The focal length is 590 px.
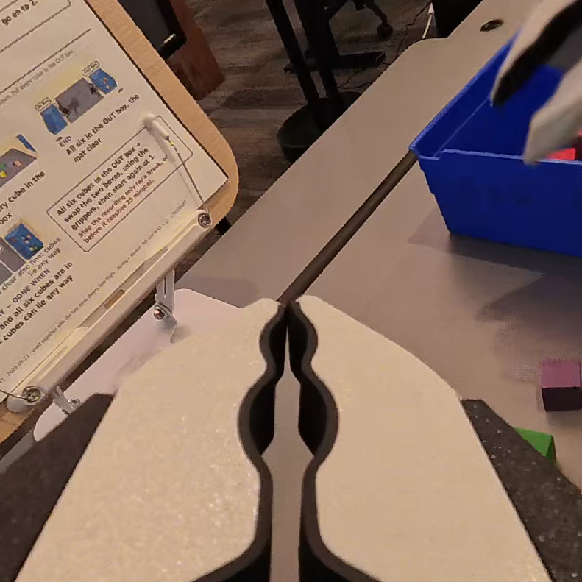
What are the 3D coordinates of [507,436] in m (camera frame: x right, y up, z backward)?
(0.033, -0.023, -0.087)

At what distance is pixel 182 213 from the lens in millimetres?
497

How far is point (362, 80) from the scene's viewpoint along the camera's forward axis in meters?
2.64

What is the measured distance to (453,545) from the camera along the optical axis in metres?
0.07

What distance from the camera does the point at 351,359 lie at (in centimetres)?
10.5

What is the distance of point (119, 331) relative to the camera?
198.0 centimetres

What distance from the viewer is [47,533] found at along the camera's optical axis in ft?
0.23

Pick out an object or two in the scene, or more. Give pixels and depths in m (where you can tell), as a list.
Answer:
- purple cube [561, 384]: 0.388 m
- green cube [536, 442]

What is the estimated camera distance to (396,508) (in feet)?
0.24

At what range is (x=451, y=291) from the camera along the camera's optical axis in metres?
0.53
